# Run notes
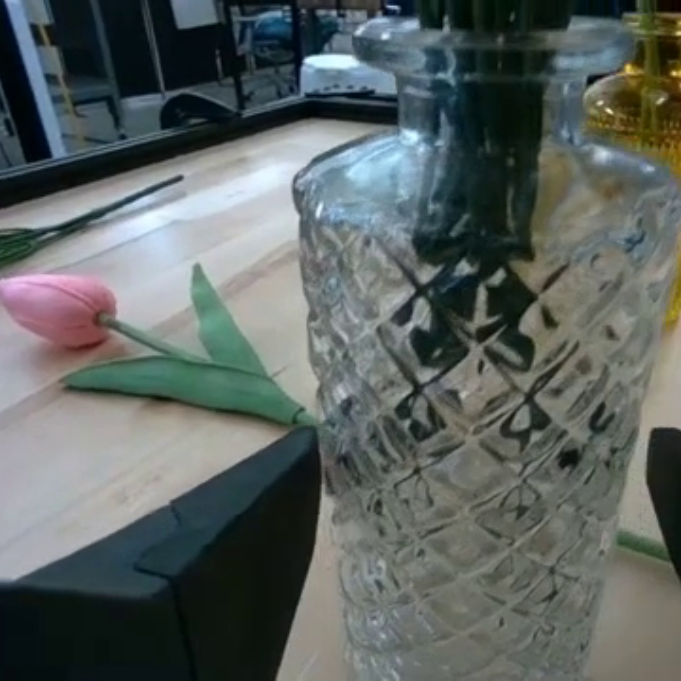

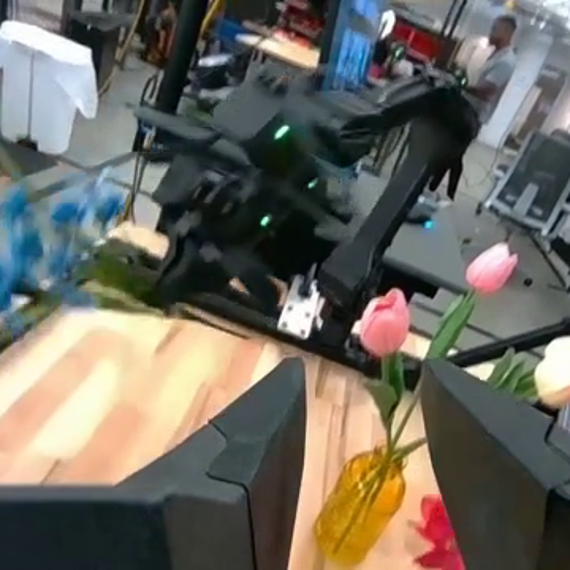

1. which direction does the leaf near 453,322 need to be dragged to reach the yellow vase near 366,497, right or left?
Left.
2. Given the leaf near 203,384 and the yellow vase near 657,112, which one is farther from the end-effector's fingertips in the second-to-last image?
The yellow vase.
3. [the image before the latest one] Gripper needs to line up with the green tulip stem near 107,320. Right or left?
Left.
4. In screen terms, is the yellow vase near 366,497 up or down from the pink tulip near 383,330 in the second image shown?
Down.
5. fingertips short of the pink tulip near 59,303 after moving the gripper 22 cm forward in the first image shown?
No.
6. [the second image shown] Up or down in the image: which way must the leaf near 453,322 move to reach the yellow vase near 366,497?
Down.
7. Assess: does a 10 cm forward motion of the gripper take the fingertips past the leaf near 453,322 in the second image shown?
No.
